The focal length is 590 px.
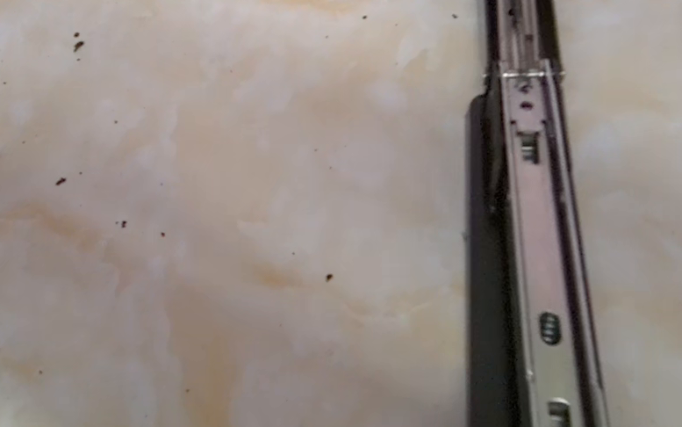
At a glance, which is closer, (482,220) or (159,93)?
(482,220)

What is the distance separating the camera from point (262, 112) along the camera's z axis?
9.72 inches

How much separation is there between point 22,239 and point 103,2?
0.437 feet

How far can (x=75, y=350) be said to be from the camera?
8.05 inches

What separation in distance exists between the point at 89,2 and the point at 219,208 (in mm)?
154

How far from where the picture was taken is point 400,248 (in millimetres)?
210

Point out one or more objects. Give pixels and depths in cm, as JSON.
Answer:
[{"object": "stapler", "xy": [535, 251], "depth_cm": 17.3}]

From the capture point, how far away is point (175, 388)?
0.19 meters

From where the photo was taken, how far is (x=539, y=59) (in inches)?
8.17

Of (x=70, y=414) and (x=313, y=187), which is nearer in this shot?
(x=70, y=414)

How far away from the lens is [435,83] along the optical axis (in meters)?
0.24

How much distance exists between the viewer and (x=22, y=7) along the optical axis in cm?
30.4

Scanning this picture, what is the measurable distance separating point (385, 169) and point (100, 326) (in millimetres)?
119

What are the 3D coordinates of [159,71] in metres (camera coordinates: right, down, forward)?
(-0.087, -0.063, 0.266)

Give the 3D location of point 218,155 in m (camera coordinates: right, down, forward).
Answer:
(-0.052, -0.023, 0.239)

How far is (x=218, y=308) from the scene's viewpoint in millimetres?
206

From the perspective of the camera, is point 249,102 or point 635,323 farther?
point 249,102
